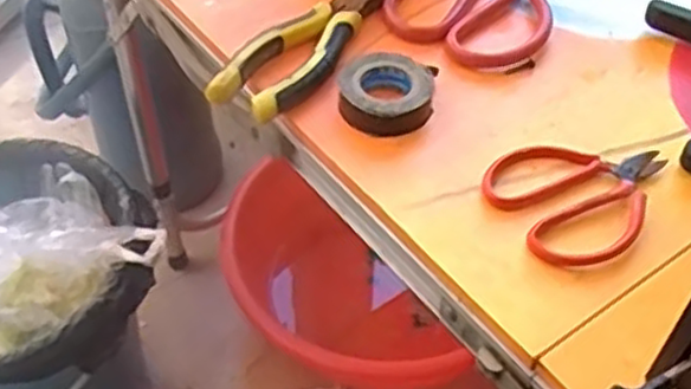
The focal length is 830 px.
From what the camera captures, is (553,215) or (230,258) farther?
(230,258)

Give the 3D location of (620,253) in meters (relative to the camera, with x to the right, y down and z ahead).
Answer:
(0.139, 0.030, 0.415)

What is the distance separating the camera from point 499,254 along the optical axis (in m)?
0.416

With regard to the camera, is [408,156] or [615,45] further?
[615,45]

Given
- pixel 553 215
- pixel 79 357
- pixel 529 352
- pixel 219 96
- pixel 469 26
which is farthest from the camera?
pixel 79 357

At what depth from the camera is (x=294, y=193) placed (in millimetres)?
1065

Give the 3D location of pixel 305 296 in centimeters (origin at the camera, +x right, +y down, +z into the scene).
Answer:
(-5.2, 13.4, 110.6)

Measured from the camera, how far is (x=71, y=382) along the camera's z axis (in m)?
0.780

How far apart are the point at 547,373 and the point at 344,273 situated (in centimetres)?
73.0

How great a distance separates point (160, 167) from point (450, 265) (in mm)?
589

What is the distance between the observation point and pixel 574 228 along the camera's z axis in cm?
42.4

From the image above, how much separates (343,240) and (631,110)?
634 mm

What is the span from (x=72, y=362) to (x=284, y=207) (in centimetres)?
37.2

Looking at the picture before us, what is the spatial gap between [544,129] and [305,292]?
0.673 meters

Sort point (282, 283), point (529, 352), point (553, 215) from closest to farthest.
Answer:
point (529, 352) → point (553, 215) → point (282, 283)

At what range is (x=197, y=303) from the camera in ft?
3.581

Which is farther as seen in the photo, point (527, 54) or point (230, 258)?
point (230, 258)

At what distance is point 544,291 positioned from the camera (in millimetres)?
402

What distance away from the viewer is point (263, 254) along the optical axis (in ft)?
3.560

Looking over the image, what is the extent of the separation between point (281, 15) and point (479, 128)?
0.156 meters

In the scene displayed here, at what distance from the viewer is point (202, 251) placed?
1068 millimetres

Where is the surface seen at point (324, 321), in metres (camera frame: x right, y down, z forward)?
(-0.027, 0.167, 1.109)

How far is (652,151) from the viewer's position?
45.9 centimetres
